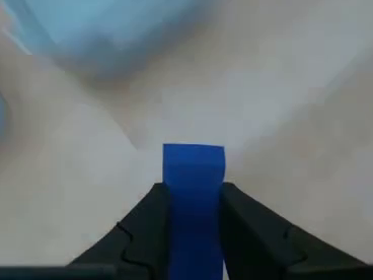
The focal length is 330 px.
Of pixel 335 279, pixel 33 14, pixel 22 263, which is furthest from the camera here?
pixel 33 14

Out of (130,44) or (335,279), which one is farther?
(130,44)

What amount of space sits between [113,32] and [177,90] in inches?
2.54

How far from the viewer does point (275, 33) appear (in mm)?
238

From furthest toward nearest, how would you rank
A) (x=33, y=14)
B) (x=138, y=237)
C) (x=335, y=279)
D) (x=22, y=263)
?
(x=33, y=14), (x=22, y=263), (x=138, y=237), (x=335, y=279)

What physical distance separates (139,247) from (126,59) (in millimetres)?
192

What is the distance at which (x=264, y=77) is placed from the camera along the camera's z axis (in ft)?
0.77

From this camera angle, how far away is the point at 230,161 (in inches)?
8.92

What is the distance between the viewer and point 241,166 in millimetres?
226

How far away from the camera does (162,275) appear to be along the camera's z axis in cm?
7.6

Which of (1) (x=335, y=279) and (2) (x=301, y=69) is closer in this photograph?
(1) (x=335, y=279)

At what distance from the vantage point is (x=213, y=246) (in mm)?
100

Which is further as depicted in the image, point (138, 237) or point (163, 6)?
point (163, 6)

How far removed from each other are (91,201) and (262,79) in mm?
146

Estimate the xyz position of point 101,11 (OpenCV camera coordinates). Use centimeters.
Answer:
(-6.3, -9.5, 24.0)

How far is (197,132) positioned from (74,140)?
88 millimetres

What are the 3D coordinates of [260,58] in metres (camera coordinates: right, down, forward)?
(0.052, -0.058, 0.236)

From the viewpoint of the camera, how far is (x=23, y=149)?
230 mm

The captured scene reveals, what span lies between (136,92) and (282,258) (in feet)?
0.62

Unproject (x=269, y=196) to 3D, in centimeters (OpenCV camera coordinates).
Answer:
(5.5, 3.8, 22.3)

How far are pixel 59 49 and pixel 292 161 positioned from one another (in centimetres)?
18.4

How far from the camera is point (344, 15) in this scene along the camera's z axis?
0.782ft

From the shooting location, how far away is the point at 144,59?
0.24 metres
